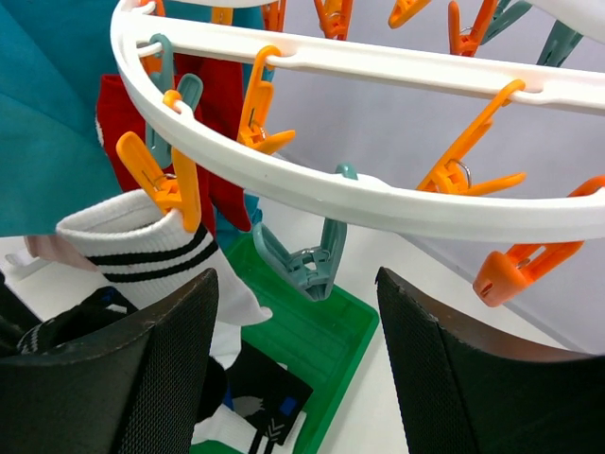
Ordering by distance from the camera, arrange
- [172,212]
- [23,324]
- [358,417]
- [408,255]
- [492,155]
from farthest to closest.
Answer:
[408,255] > [492,155] > [358,417] > [172,212] > [23,324]

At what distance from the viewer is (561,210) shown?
101mm

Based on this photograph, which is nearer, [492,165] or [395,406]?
[395,406]

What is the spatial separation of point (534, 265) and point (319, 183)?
0.09 m

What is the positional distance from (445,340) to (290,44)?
0.14 meters

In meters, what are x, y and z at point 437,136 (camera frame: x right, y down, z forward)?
(0.224, -0.151, 0.607)

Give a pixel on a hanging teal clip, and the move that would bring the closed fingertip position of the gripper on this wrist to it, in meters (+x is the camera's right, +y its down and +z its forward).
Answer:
(307, 260), offset (0.005, -0.008, -0.001)

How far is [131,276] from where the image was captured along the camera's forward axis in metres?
0.21

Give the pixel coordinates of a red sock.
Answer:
(222, 113)

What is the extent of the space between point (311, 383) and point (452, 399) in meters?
0.48

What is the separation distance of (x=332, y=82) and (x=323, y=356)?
1.540ft

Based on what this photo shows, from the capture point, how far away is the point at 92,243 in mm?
187

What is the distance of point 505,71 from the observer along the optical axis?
5.88 inches

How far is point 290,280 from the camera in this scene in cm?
14.9

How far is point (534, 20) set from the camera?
0.44 metres

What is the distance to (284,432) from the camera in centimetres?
45.1

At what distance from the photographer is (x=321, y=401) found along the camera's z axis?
50.1cm

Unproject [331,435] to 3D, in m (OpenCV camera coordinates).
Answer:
(0.040, 0.274, 0.485)

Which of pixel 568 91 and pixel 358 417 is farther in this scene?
pixel 358 417
